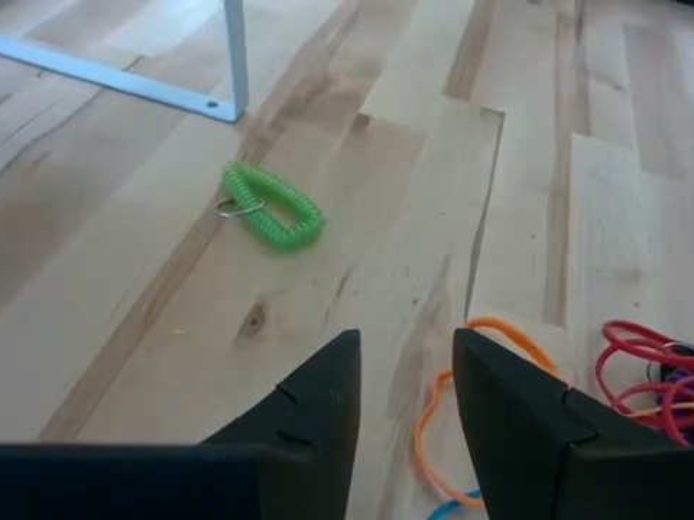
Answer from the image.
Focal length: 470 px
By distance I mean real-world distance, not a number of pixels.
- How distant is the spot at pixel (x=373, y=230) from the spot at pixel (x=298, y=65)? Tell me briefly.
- Estimated: 0.151 m.
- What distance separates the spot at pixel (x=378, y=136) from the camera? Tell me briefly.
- Estimated at 0.275 m.
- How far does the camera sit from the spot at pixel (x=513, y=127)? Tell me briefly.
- Somewhere near 0.293 m.
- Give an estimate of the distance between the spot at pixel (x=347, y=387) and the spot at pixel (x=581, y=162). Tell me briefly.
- Just about 0.260 m.
